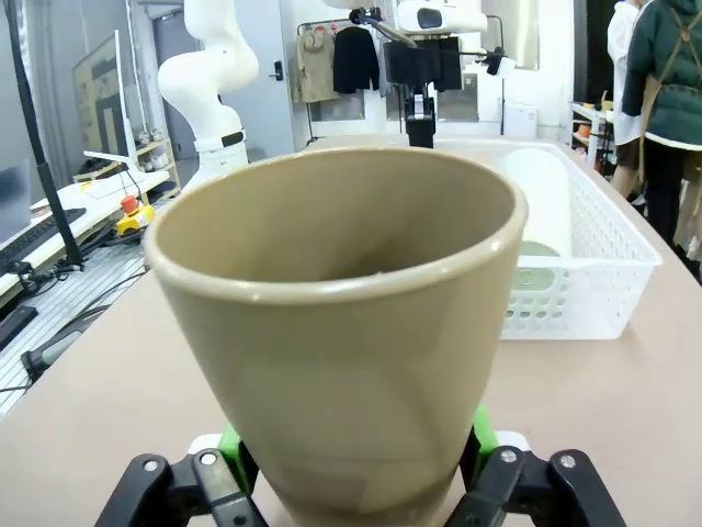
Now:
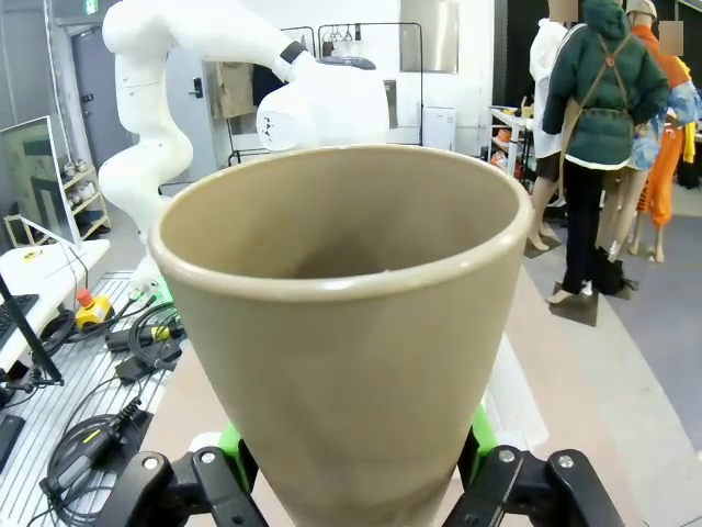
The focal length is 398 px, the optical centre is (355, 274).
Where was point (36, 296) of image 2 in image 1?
[83, 210]
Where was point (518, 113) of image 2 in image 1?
[598, 107]
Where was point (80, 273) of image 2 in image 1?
[133, 193]
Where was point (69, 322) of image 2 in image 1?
[109, 225]
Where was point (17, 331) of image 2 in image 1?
[57, 235]
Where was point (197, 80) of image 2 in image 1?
[278, 63]
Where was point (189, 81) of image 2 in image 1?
[269, 65]
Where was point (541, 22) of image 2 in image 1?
[617, 5]
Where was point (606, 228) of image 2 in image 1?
[686, 222]
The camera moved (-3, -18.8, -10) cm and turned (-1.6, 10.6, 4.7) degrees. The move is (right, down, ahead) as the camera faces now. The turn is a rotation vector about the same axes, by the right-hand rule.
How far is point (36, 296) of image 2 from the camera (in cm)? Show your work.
Same point in image 1: (83, 210)
Lens distortion: too large to triangulate
Estimated depth: about 83.1 cm
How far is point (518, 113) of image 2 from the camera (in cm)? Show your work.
Same point in image 1: (598, 107)
Lens distortion: too large to triangulate
Estimated depth: about 277.7 cm
